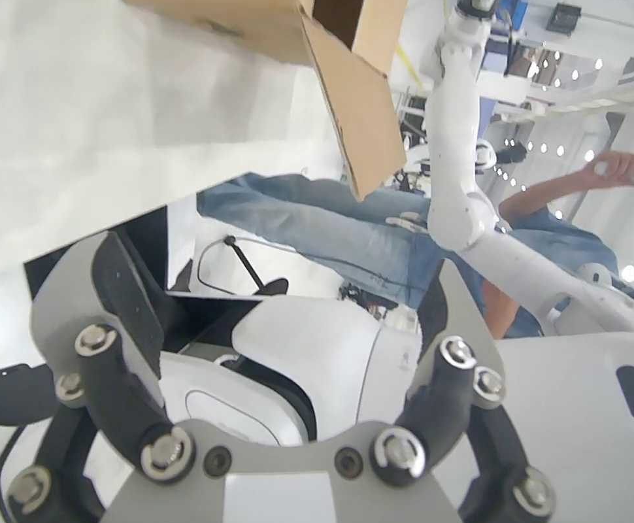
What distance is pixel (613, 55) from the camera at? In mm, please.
The camera is separated from pixel (613, 55) by 5233 millimeters.
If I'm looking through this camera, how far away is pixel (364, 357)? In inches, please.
The camera sees pixel (364, 357) at a depth of 16 inches.
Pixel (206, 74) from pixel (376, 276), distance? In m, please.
Measured point to point, pixel (206, 74) and pixel (376, 276) are 0.79 meters apart.
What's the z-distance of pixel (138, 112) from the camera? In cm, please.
In this image, the depth of pixel (138, 112) is roughly 28 centimeters.
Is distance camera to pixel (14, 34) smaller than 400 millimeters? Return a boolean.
True
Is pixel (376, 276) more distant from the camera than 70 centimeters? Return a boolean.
True
